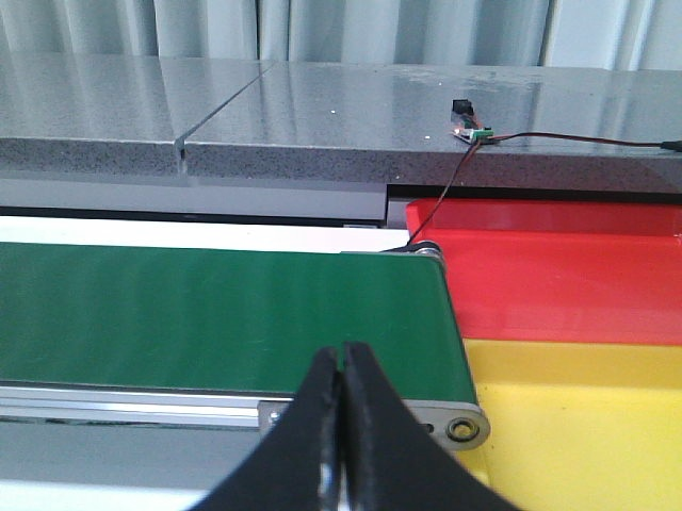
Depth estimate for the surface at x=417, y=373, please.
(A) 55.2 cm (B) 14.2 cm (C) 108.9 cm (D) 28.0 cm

D

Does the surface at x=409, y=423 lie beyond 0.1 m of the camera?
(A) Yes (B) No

B

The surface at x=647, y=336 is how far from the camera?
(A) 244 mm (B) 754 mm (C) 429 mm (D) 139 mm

C

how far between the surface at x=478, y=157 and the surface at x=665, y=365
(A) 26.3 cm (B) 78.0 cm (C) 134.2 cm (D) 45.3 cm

A

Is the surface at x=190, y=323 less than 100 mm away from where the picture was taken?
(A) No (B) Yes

A

